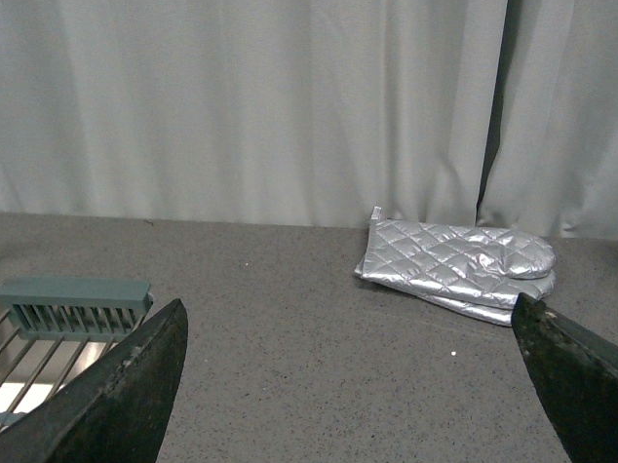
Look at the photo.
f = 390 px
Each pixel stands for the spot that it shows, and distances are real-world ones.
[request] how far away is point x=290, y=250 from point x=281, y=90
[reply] The actual distance between point x=281, y=90 and point x=290, y=250 is close to 23.3cm.
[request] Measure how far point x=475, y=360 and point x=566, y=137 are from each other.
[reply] The real-world distance between point x=475, y=360 and point x=566, y=137 is approximately 37.7cm.
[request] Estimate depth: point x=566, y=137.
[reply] The camera depth at point x=566, y=137 is 57.8cm.
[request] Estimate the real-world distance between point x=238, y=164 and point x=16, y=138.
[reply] From point x=238, y=164 to point x=16, y=138 it is 35.3cm.
